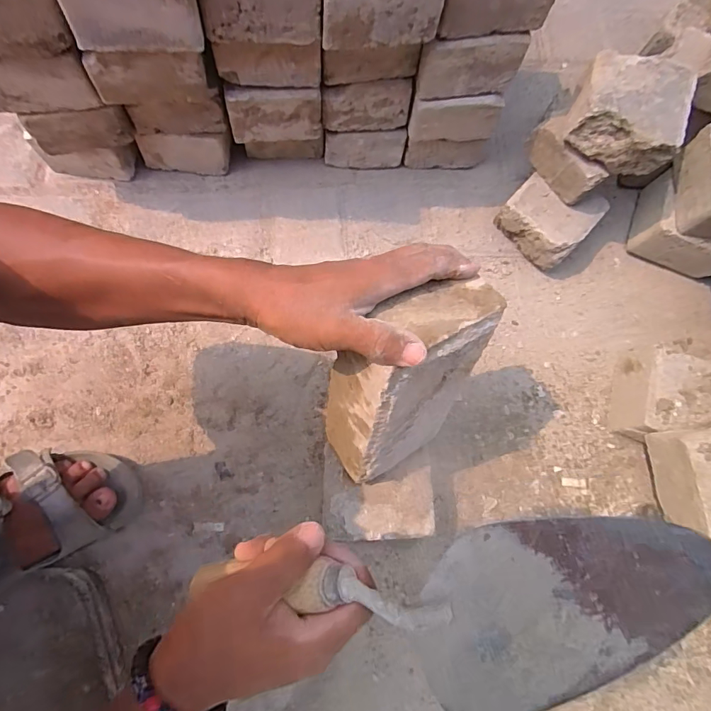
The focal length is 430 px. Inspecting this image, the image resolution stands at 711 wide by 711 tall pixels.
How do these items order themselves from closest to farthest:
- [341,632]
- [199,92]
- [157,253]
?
[341,632] < [157,253] < [199,92]

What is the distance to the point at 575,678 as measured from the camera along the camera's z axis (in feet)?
0.51

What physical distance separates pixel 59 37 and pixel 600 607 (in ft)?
1.79

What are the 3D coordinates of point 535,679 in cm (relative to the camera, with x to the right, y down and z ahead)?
(6.8, 12.3, 16.2)

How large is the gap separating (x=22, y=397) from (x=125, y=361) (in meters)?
0.12

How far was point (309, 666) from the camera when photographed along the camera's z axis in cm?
21.8

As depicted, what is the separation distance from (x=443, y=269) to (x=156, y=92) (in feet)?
1.17

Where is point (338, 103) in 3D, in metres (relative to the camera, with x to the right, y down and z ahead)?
(-0.020, -0.287, 0.497)

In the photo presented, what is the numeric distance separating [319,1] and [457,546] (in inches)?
17.23

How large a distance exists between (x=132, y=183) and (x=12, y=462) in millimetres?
369

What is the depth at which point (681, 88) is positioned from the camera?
458mm

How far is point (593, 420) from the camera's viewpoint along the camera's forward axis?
0.55 metres

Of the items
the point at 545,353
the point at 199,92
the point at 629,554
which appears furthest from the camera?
the point at 545,353

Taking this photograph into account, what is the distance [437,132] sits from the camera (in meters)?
0.53

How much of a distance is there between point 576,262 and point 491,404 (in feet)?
0.78

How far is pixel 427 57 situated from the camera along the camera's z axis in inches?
17.41

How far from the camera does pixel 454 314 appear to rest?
0.29m

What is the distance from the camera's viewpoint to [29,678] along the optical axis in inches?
16.12

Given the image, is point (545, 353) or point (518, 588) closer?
point (518, 588)

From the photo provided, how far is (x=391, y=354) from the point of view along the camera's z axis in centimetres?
25.3

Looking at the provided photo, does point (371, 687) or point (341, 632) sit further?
point (371, 687)

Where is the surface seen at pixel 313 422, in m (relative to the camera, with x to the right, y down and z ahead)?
(-0.052, 0.081, 0.518)
